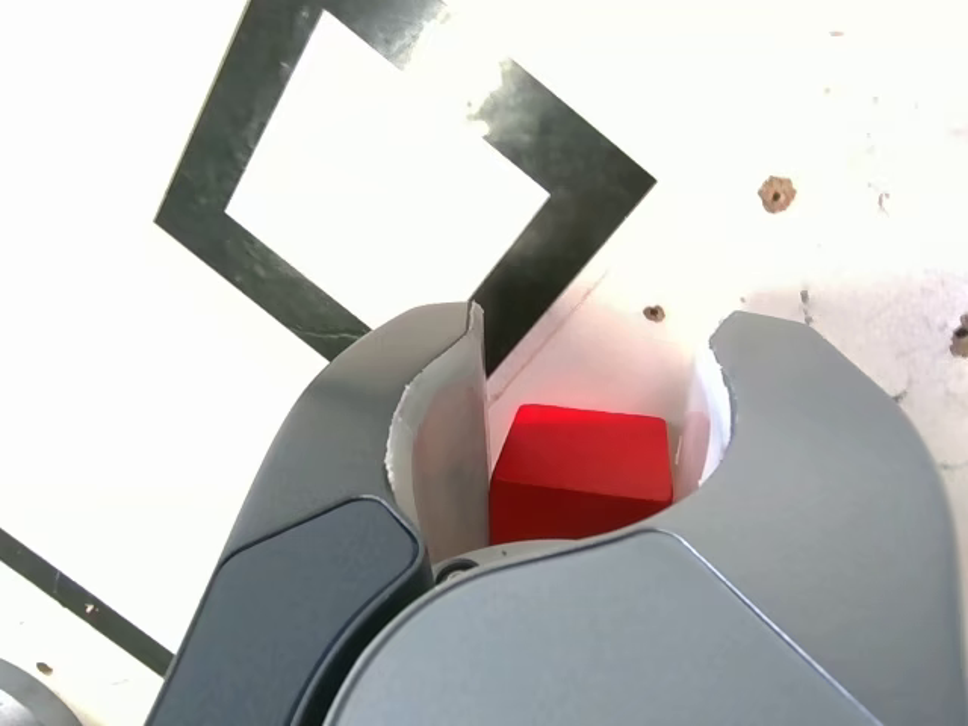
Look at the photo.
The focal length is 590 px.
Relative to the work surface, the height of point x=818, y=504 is 8.9 cm.
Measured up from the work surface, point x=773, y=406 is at 7.2 cm.
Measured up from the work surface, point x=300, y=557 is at 10.2 cm.
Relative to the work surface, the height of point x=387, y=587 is 10.4 cm.
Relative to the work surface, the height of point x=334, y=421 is 8.0 cm.
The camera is 15.1 cm above the work surface.
